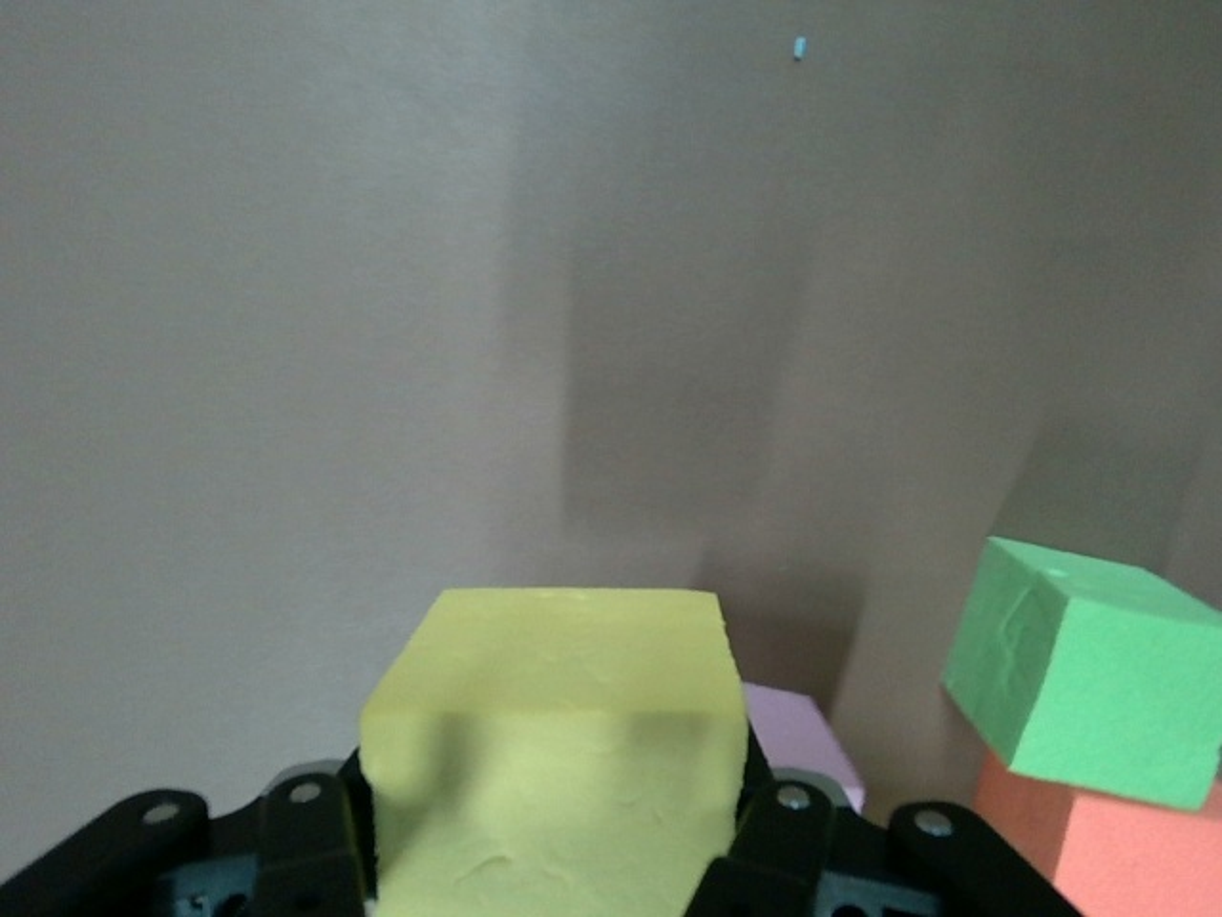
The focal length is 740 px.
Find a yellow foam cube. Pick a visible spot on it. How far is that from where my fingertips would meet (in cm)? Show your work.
Where the fingertips would meet: at (570, 746), depth ≈ 16.4 cm
Yellow foam cube: at (554, 734), depth ≈ 11.2 cm
Ahead = object depth - fingertip depth = 11.2 - 16.4 = -5.2 cm
Right of the fingertips ≈ 0.1 cm
Down from the fingertips ≈ -2.2 cm
Distance = √(ahead² + right² + down²) = √((-5.2)² + 0.1² + (-2.2)²) = 5.6 cm
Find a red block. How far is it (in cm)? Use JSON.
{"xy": [1127, 858], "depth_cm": 23.6}
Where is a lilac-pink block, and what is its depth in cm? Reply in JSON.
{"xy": [795, 736], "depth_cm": 23.4}
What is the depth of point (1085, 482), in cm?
26.9
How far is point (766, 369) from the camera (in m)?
0.255
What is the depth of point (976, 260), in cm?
25.1
